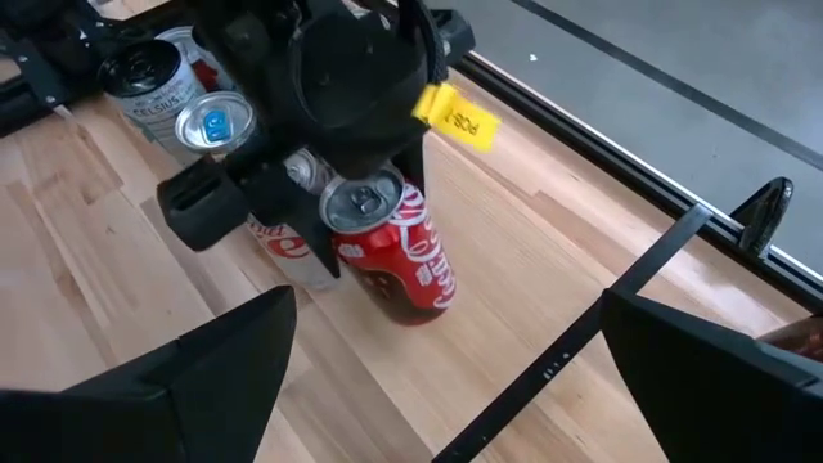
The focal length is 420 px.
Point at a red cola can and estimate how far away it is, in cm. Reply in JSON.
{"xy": [376, 216], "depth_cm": 23.7}
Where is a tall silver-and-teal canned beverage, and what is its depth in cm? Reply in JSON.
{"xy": [147, 77], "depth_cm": 24.8}
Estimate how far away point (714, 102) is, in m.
1.647
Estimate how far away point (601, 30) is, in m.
1.888
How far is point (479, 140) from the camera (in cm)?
18.1
